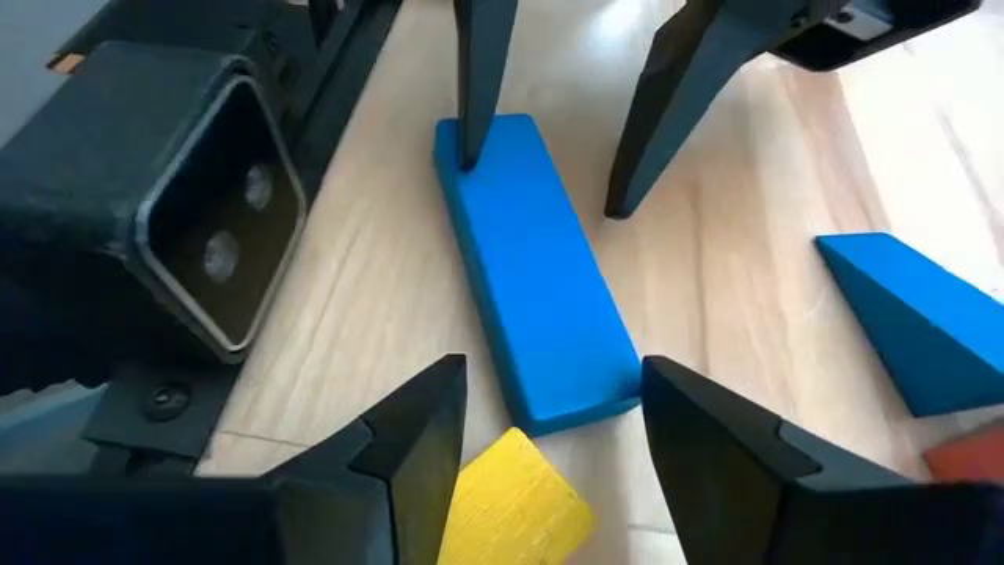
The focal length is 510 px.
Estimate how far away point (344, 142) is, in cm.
15.5
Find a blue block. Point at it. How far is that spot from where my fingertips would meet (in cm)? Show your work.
Where the fingertips would meet: at (556, 372), depth ≈ 10.9 cm
Blue block: at (559, 339), depth ≈ 11.7 cm
Ahead = object depth − fingertip depth = 11.7 − 10.9 = 0.8 cm
Right of the fingertips ≈ 0.1 cm
Down from the fingertips ≈ -0.6 cm
Straight-line distance = √(ahead² + right² + down²) = √(0.8² + 0.1² + (-0.6)²) = 1.0 cm
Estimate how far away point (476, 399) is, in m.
0.120
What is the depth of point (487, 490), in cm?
10.1
